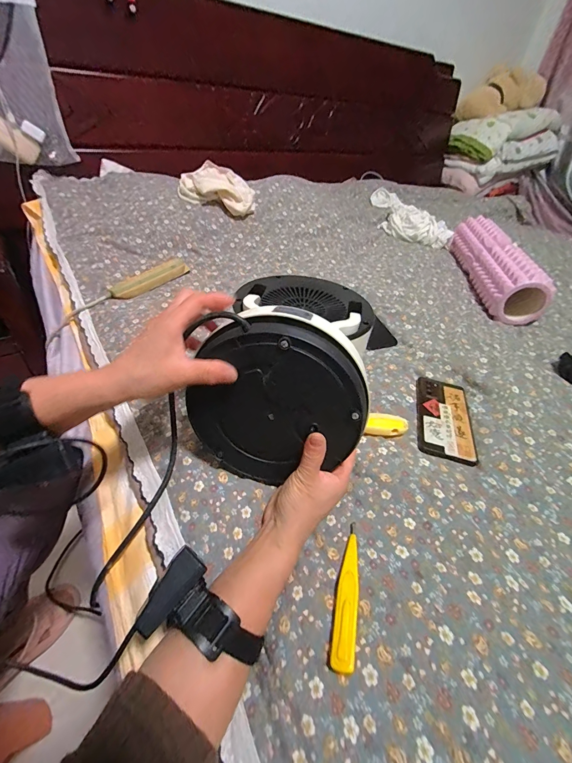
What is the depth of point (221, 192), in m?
0.855
